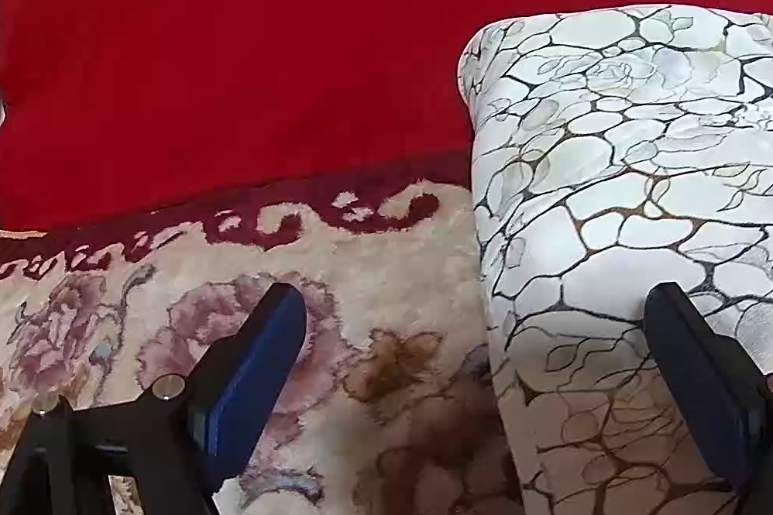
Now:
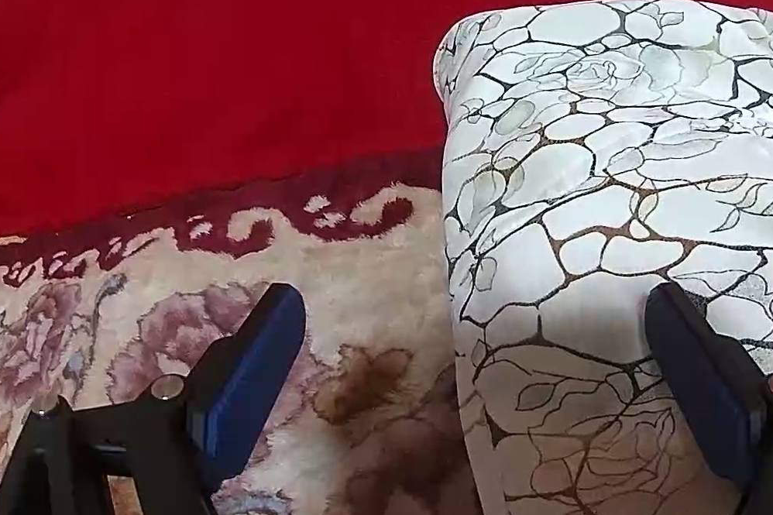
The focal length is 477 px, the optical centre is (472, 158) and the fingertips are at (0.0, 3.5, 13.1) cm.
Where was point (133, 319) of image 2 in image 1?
[163, 308]
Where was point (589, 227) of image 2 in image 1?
[608, 208]
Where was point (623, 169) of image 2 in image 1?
[638, 159]
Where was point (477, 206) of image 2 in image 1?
[506, 194]
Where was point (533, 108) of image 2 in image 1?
[556, 106]
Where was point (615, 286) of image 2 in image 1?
[631, 259]
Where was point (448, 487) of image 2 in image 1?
[477, 460]
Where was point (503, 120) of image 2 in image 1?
[529, 117]
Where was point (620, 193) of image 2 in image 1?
[636, 179]
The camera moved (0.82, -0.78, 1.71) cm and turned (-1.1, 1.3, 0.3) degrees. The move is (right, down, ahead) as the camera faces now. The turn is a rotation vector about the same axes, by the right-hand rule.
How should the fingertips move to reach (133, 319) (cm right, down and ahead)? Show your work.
Match in image 1: (163, 308)
Lens distortion: too large to triangulate
Estimated depth ≈ 24.0 cm
Right of the camera ≈ -22.1 cm
Down from the camera ≈ 10.5 cm
From the fingertips = (right, down, depth) − fingertips = (-22.1, 10.5, 24.0) − (0.0, 3.5, 13.1) = (-22.1, 7.0, 10.9) cm
Would closing now pinch that exact spot? no
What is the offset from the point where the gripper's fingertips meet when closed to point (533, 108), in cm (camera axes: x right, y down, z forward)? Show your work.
Match in image 1: (556, 106)
Lens distortion: too large to triangulate
Estimated depth ≈ 18.8 cm
Right of the camera = (x − centre x) × depth ÷ focal length = (533 − 472) × 18.8 ÷ 477 = 2.4 cm
Down from the camera = (y − centre y) × depth ÷ focal length = (108 − 158) × 18.8 ÷ 477 = -2.0 cm
From the fingertips = (right, down, depth) − fingertips = (2.4, -2.0, 18.8) − (0.0, 3.5, 13.1) = (2.4, -5.5, 5.7) cm
Would closing now pinch that exact spot? no
